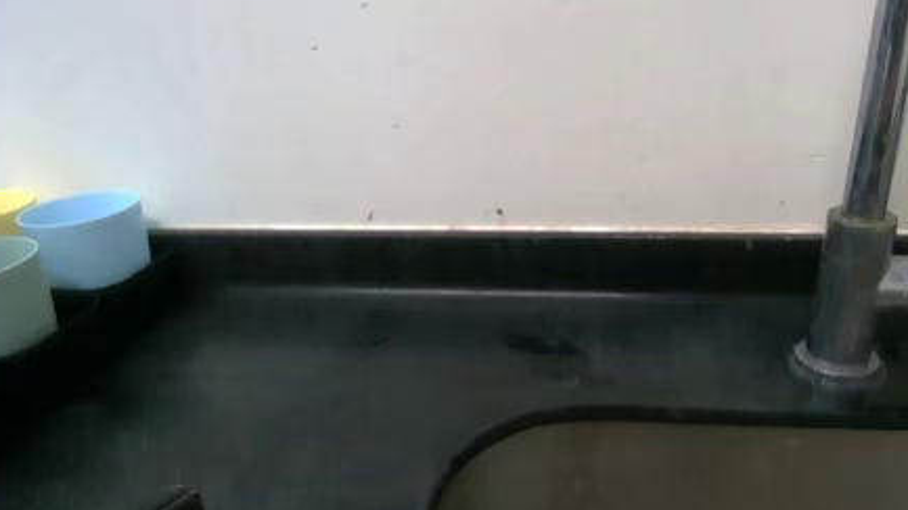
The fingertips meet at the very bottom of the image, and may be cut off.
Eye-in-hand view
(1) How far must you still advance to be level with the tap at <877, 166>, in m? Digits only.
Solution: 0.313
